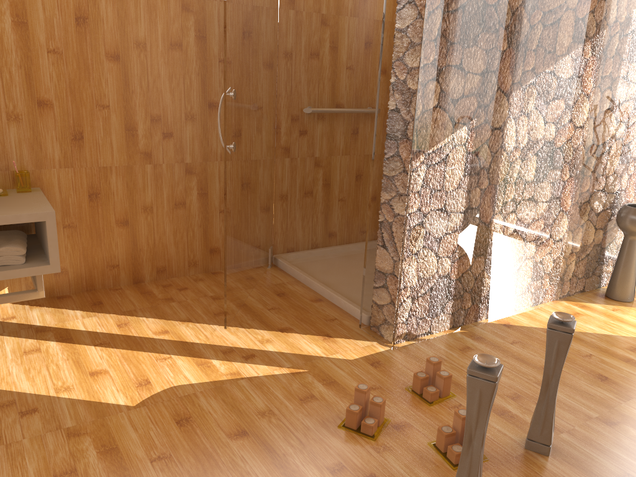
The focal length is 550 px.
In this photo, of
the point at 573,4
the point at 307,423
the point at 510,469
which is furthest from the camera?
the point at 573,4

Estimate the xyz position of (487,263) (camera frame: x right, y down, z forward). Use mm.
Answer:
(811, 118, 2640)

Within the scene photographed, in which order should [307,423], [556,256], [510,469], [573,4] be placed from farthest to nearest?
[556,256] > [573,4] > [307,423] > [510,469]

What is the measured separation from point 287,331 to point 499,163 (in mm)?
1239

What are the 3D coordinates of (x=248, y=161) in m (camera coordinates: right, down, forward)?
(-0.34, -0.37, 2.64)

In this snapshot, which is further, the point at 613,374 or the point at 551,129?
the point at 551,129

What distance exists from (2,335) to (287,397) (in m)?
1.32

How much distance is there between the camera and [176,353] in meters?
2.32

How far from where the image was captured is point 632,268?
3078mm

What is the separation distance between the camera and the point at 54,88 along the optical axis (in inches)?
101

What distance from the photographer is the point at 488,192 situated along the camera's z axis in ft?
8.22

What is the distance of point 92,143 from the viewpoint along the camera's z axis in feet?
8.93

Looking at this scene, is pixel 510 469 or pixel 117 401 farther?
pixel 117 401

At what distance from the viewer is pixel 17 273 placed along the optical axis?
88.1 inches

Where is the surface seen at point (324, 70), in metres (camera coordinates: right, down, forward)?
(0.04, -1.01, 3.31)

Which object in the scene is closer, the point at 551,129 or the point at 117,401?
the point at 117,401

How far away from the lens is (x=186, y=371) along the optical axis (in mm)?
2195

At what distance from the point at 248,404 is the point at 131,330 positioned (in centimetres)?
81

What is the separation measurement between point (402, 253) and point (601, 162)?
1.38 m

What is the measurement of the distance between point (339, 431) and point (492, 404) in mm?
622

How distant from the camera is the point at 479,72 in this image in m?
2.28

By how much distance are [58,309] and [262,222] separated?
112 cm

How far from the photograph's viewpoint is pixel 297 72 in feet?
10.6
